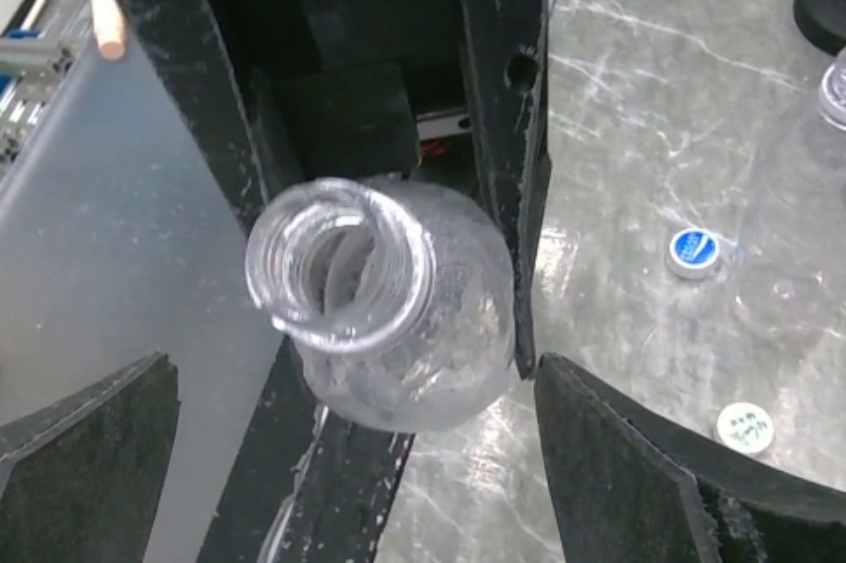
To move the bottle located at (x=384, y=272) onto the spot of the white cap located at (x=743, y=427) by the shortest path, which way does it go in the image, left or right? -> Right.
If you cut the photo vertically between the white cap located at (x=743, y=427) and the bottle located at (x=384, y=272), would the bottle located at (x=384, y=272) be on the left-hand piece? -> Yes.
